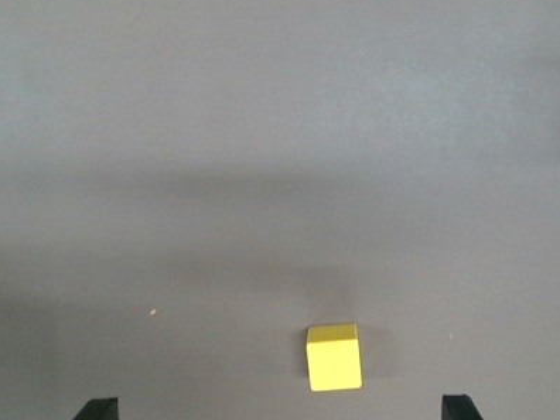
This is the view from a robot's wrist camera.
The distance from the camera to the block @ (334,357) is 20.8in.
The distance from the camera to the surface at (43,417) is 24.2in.
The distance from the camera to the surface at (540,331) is 21.4in.
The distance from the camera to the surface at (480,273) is 21.4in.
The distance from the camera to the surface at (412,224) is 21.4in.
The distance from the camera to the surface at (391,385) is 22.4in.
